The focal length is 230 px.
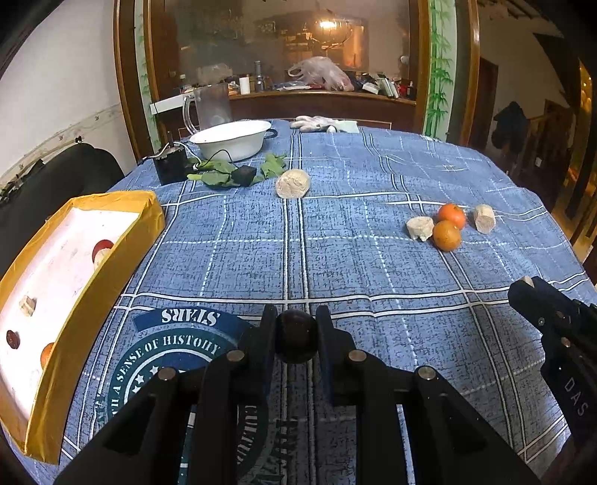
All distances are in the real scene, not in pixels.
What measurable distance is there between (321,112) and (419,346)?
2.892 ft

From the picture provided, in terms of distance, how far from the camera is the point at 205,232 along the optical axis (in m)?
0.230

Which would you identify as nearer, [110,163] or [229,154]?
[229,154]

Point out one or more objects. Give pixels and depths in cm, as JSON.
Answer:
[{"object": "dark round fruit", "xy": [296, 336], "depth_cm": 10.2}]

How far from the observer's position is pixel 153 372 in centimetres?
12.0

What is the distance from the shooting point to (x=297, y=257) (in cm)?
20.0

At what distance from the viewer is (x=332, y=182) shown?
0.297 metres

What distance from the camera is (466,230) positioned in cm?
22.2

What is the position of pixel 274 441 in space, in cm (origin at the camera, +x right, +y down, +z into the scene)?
(-1.2, 10.5, 9.5)

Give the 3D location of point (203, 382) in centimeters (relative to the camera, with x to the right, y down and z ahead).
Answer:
(-2.9, 4.0, 5.9)

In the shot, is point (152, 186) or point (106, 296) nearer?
point (106, 296)

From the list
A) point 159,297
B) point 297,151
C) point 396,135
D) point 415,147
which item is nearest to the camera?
point 159,297

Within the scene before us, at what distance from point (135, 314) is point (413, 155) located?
514mm

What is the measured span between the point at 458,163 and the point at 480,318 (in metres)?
0.399

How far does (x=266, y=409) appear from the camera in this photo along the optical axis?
0.362 feet

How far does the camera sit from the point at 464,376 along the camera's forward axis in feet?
0.360

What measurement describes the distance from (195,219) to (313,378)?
0.697 ft

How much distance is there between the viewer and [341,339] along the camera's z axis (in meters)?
0.087
